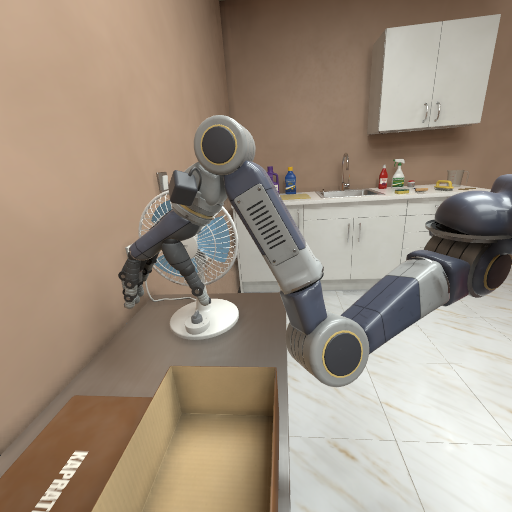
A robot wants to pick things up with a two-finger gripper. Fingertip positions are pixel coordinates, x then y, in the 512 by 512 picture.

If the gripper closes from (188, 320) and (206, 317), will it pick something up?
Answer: Yes

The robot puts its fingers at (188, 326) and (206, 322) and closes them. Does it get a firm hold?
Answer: No

